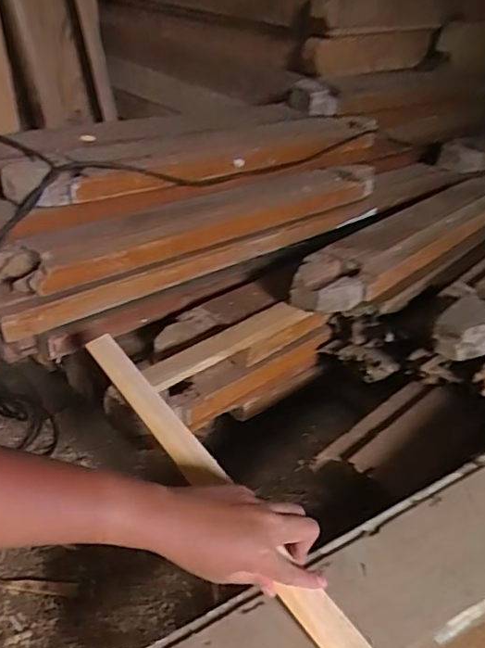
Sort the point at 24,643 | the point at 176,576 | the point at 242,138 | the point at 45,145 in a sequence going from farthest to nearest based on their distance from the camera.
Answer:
1. the point at 242,138
2. the point at 45,145
3. the point at 176,576
4. the point at 24,643

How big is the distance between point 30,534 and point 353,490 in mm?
564

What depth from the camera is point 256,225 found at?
3.105 ft

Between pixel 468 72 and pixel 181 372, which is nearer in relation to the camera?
pixel 181 372

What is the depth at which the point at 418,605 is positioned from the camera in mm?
500

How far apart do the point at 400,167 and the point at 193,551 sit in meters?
1.148

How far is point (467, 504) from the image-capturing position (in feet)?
1.899

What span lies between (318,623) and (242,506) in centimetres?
13.3

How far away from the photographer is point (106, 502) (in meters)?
0.422

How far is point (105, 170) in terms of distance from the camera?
0.863 m

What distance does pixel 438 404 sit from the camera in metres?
0.782

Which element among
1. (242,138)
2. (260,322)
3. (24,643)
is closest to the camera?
(24,643)

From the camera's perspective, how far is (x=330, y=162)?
1.180 m

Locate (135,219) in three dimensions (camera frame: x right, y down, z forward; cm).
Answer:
(-17.9, -16.9, 89.7)

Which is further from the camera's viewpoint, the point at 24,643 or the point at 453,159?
the point at 453,159

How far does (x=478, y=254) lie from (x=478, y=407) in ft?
1.173

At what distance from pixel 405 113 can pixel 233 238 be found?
796mm

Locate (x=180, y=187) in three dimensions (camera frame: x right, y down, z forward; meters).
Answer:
(-0.110, -0.230, 0.954)

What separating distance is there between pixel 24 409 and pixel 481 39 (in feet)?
5.121

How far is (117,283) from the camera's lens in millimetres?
791

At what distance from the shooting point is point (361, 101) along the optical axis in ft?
4.315

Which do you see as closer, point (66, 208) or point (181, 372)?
point (181, 372)

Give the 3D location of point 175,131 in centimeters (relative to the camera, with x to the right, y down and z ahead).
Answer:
(-13.1, -35.6, 105.5)
